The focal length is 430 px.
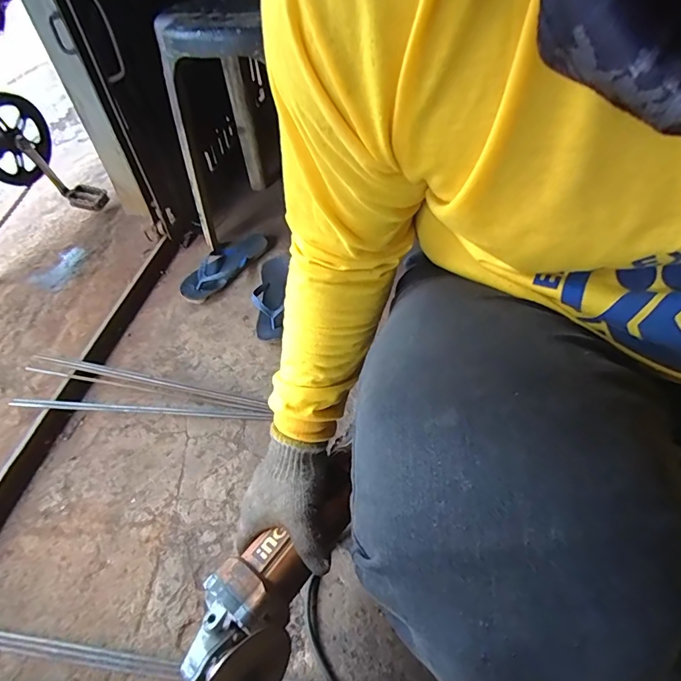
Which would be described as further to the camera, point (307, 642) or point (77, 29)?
point (77, 29)

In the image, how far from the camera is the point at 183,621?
0.505 meters

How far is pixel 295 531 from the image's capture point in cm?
39.3

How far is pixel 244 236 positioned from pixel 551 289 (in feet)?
2.864

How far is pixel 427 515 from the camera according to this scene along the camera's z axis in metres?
0.158

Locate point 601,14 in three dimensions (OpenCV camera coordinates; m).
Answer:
(0.075, -0.094, 0.123)

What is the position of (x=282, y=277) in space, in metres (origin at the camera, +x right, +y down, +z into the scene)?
(-0.122, -0.132, 0.896)

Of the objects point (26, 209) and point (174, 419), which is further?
point (26, 209)

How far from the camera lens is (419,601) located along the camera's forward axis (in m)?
0.162

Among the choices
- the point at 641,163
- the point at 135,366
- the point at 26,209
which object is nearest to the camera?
the point at 641,163

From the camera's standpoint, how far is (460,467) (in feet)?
0.520

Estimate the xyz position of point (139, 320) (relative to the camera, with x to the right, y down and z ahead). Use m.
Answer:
(-0.401, -0.039, 0.848)

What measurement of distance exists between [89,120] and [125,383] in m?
0.526

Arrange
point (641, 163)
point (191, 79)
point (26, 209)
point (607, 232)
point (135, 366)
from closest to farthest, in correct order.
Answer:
point (641, 163), point (607, 232), point (135, 366), point (191, 79), point (26, 209)

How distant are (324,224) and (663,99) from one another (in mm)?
224

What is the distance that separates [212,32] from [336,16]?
59.2 centimetres

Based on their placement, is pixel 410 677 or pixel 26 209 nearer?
pixel 410 677

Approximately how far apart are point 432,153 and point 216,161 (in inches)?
45.66

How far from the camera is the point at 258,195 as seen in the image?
1.149 metres

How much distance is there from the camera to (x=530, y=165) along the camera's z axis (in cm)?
18.3

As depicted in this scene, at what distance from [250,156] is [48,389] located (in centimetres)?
70.9

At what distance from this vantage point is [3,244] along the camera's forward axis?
123.4 cm

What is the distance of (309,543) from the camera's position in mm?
388
